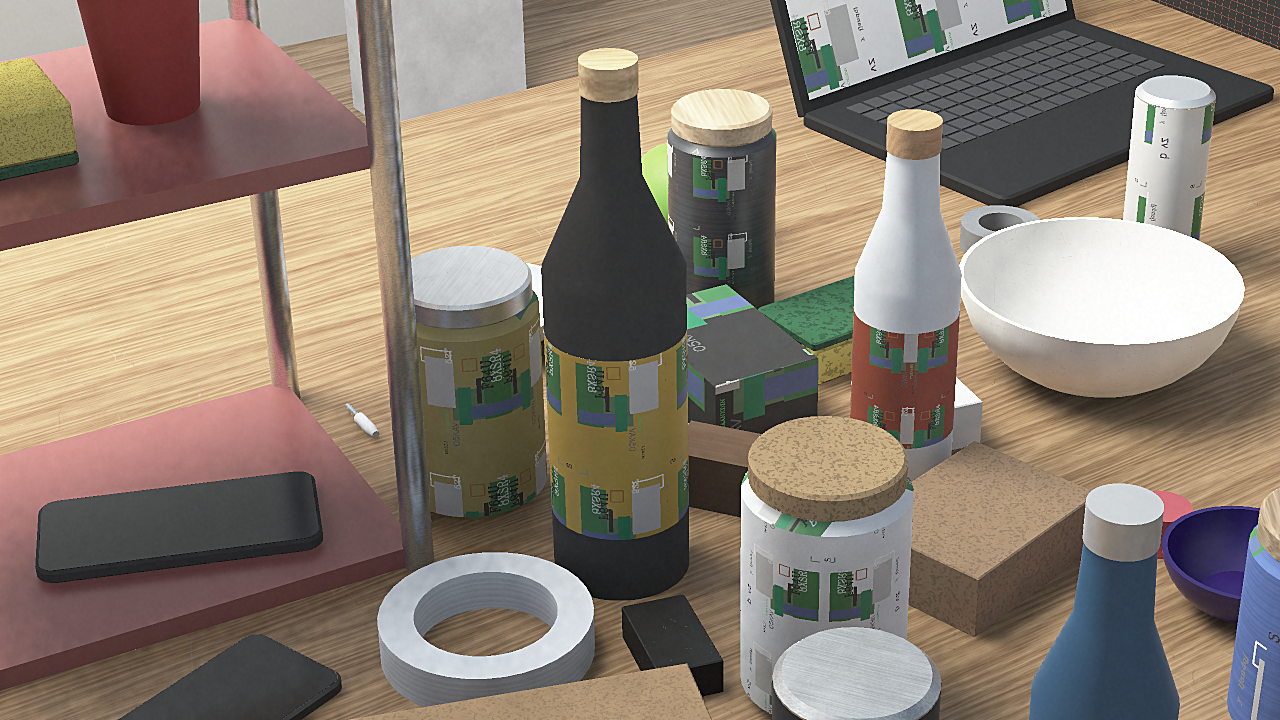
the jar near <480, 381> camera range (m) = 1.23
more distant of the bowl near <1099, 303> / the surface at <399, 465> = bowl near <1099, 303>
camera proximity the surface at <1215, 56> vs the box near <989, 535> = box near <989, 535>
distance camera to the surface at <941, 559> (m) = 1.17
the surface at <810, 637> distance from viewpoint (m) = 0.99
